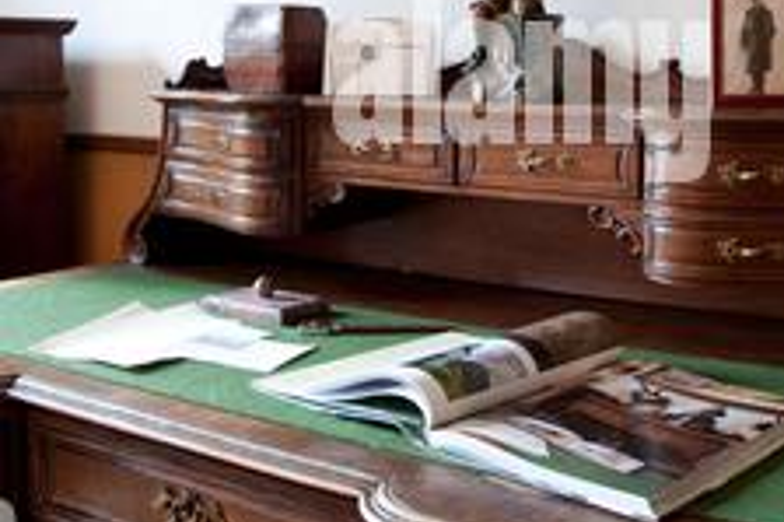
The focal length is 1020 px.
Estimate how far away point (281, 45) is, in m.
1.90
